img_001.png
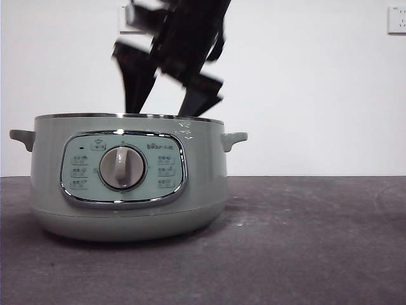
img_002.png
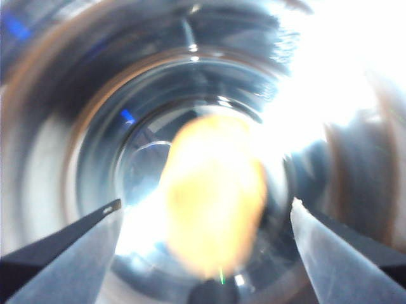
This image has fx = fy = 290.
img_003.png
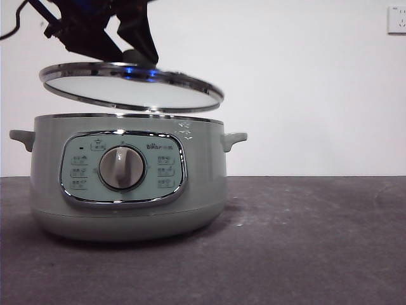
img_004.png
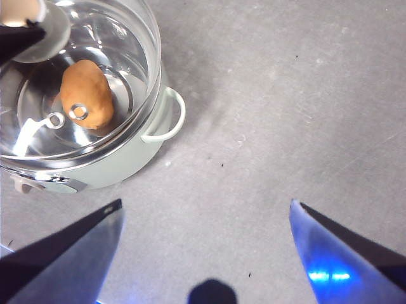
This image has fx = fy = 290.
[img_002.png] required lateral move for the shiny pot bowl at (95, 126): Left.
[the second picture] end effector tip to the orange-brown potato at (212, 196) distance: 0.4 in.
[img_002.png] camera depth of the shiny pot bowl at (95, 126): 7.2 in.
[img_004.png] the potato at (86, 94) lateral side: Left.
